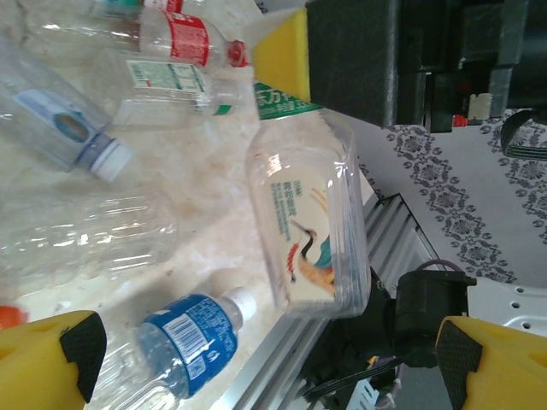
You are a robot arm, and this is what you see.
The point at <134, 146> is more remote from the camera than the point at <473, 395> by 9.5 in.
The point at <420, 259> is more remote from the camera than the point at <328, 138> by 17.5 in.
The point at <144, 288> is more remote from the camera than the point at <349, 218> by 4.3 in.
The point at <319, 161> sits 6.5 in from the camera.
Measured point to point, the point at <420, 259> and the point at <144, 288> are 19.9 in apart.
